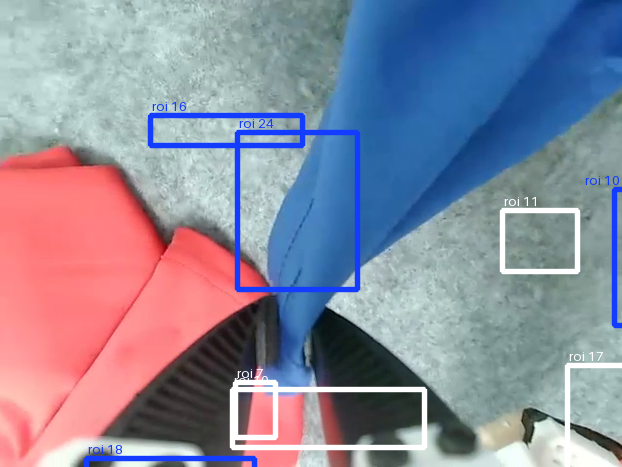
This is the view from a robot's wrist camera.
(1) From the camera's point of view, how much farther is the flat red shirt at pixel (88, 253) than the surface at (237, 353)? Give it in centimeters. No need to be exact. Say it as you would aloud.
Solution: Nine centimetres
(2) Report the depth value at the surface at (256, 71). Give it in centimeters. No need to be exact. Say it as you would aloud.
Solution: Nineteen centimetres
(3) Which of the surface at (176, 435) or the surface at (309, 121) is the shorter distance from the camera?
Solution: The surface at (176, 435)
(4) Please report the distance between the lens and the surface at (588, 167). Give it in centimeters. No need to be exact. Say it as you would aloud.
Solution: Twenty centimetres
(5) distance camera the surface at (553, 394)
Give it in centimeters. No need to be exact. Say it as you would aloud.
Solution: Twenty-four centimetres
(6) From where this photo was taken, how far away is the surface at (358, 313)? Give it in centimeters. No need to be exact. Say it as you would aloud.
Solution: Twenty-three centimetres
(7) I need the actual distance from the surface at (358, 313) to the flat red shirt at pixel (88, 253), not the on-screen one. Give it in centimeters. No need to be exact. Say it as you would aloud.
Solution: Thirteen centimetres
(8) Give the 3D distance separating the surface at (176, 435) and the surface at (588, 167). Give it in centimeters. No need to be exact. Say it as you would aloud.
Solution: Twenty centimetres
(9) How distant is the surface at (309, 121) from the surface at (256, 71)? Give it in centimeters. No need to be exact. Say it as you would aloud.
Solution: Three centimetres
